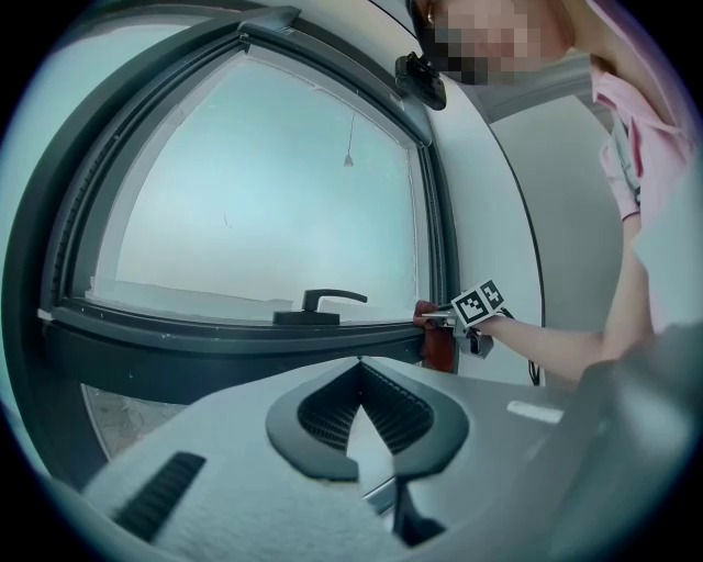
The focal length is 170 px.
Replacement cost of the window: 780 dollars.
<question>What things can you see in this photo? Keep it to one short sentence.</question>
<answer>I can see a dark-framed window with a handle, a person in pink, black-and-white square markers, and a gripper in front.</answer>
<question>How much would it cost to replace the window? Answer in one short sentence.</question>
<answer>Replacing the window would cost 780 dollars.</answer>
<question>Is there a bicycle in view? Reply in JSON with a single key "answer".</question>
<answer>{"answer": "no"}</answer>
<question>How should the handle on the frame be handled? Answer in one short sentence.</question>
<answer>Grip the lever firmly and turn it gently, without forcing it if it resists.</answer>
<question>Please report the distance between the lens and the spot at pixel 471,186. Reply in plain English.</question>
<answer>512 mm from the camera.</answer>
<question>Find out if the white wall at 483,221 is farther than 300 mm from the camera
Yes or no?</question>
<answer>Yes.</answer>
